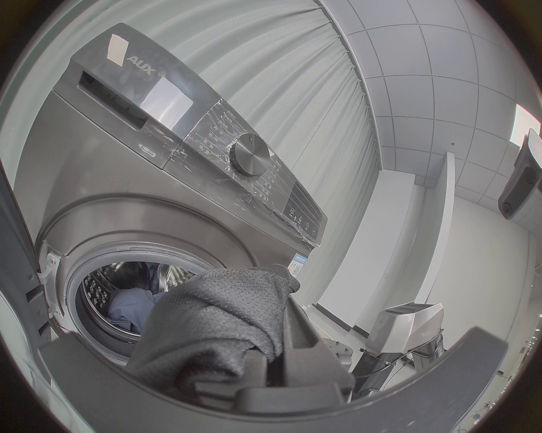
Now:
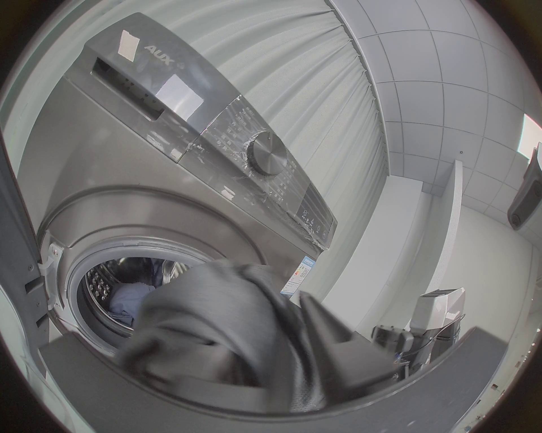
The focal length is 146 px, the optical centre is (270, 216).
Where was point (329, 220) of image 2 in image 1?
[318, 217]
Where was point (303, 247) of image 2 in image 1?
[293, 245]
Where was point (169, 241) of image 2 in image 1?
[160, 245]
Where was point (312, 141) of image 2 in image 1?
[301, 139]
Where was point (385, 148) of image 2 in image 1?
[376, 143]
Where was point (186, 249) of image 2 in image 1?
[177, 252]
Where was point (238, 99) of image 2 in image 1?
[219, 103]
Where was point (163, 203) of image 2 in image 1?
[152, 208]
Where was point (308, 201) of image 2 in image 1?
[295, 199]
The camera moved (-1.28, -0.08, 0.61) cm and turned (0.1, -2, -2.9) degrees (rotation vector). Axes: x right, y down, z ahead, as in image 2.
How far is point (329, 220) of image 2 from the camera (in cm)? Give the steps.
Same point in image 1: (318, 217)
Lens distortion: small
Corrected for the turn = (318, 217) rotated by (-0.1, 2, 2.9) degrees = (324, 220)
Disparity in x = 324 − 329 = -5 px, too small to triangulate
Estimated depth ≈ 34.6 cm
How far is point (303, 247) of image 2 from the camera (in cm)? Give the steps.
Same point in image 1: (293, 245)
Lens distortion: small
Corrected for the turn = (293, 245) rotated by (-0.1, 2, 2.9) degrees = (297, 247)
Disparity in x = 297 − 303 = -6 px, too small to triangulate
Estimated depth ≈ 31.2 cm
